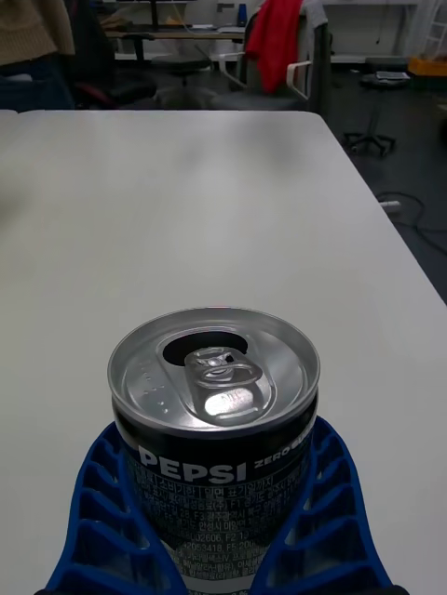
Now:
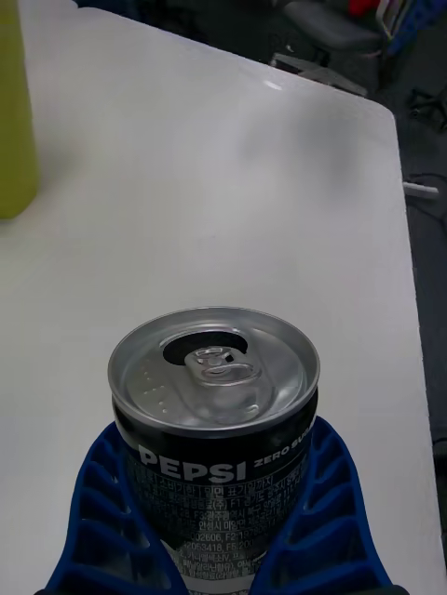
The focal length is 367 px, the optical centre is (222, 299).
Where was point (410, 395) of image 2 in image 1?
[422, 303]
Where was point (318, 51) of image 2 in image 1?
hidden
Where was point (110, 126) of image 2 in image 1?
[55, 176]
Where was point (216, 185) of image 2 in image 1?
[165, 192]
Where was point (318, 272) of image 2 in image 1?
[285, 230]
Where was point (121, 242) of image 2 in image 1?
[76, 250]
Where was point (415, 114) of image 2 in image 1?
[354, 151]
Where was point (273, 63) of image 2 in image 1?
hidden
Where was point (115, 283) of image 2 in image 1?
[73, 282]
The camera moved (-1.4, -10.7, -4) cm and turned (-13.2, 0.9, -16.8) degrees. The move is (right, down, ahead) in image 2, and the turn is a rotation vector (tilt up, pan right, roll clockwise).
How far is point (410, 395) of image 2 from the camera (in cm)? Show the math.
In image 1: (422, 303)
Lens distortion: small
Corrected for the turn = (422, 303) rotated by (13.2, -0.9, 16.8) degrees = (418, 276)
Parallax in y = 276 - 395 = -119 px
Pixels from centre = 276 - 299 = -23 px
Depth = (focal length * move down - pixels from centre * move ahead) / parallax = (367 * (-10.7) - (-23) * (-4)) / (-119) = (-3926.9 - 92) / (-119) = -4018.9 / (-119) = 33.8 cm
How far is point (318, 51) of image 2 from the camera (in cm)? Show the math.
In image 1: hidden, so can't triangulate
Depth by eye: about 231.3 cm
